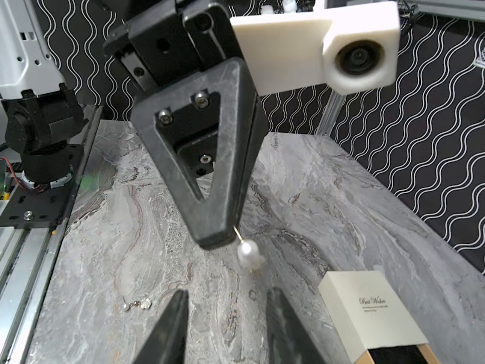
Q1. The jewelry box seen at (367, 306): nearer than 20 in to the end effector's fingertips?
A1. Yes

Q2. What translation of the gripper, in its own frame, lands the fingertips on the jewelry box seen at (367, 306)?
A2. Right 7.0 in / down 8.4 in / forward 6.0 in

